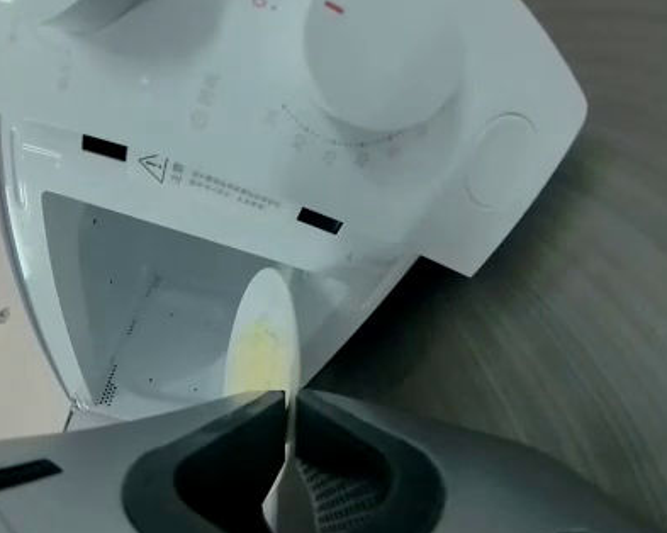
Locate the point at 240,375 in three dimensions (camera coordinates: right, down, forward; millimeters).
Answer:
(-59, 72, 152)

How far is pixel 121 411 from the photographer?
0.22 meters

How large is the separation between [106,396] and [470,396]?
0.37 metres

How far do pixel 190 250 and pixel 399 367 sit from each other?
375mm

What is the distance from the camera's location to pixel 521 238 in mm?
122

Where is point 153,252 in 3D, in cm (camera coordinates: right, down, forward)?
(-29.8, -2.5, 36.6)

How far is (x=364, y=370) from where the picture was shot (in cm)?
19.9

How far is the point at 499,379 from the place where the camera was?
113 mm

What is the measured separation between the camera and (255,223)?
109 mm

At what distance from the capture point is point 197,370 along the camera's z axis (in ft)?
1.10

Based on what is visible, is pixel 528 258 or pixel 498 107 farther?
pixel 528 258

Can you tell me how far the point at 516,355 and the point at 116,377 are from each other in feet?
1.31

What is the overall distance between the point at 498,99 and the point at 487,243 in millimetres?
63

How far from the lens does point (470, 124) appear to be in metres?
0.07

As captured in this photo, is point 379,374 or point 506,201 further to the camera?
point 379,374

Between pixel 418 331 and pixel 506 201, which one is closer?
pixel 506 201

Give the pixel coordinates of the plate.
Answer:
(260, 336)

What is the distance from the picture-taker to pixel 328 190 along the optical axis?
89mm

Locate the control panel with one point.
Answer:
[260,58]
